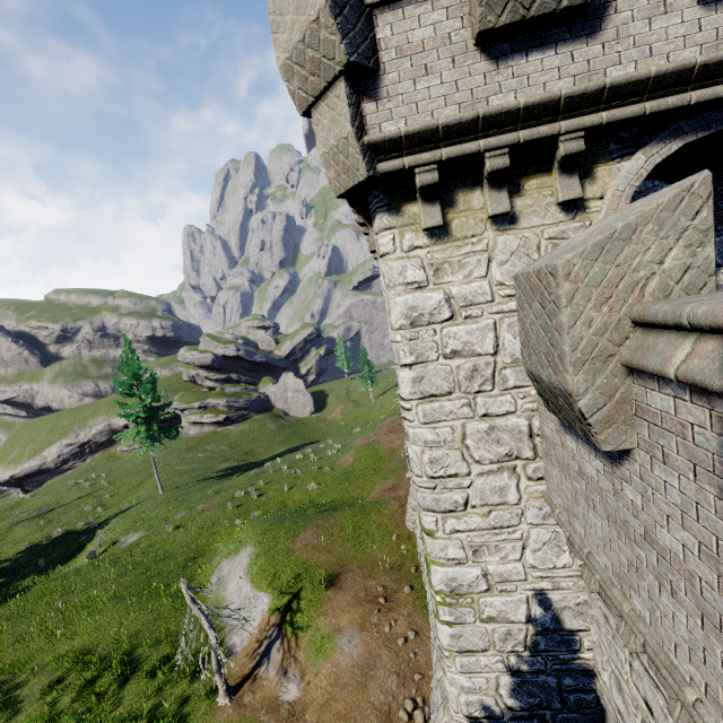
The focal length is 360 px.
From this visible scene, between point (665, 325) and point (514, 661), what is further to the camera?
point (514, 661)

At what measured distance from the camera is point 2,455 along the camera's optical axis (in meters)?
54.8

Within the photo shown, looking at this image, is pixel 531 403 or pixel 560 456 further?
pixel 531 403

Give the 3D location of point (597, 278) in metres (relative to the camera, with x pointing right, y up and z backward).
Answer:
(2.03, 0.72, -3.11)

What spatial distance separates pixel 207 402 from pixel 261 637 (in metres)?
50.3

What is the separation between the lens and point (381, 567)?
15289mm

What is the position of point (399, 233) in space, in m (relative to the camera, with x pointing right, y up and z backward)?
(0.61, 2.05, -5.79)

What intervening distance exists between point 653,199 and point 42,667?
24.9 m

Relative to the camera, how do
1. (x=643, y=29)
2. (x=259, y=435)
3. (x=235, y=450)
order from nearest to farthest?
(x=643, y=29), (x=235, y=450), (x=259, y=435)

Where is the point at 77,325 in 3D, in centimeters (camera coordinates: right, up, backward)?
(-5796, 726, -7375)

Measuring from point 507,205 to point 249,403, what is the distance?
204 ft

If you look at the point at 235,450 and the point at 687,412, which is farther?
the point at 235,450

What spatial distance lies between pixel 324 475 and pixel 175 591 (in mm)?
12374

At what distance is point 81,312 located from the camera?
77.2m

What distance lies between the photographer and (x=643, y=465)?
3219mm

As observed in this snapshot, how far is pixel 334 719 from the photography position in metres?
10.7

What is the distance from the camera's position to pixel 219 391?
6312 cm

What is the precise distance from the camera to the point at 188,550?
2292 cm

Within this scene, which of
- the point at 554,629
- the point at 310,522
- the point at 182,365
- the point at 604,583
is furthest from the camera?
the point at 182,365

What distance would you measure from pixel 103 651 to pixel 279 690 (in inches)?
364

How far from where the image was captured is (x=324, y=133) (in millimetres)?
5492

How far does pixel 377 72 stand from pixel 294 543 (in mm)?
18221

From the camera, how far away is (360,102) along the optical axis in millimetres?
5129
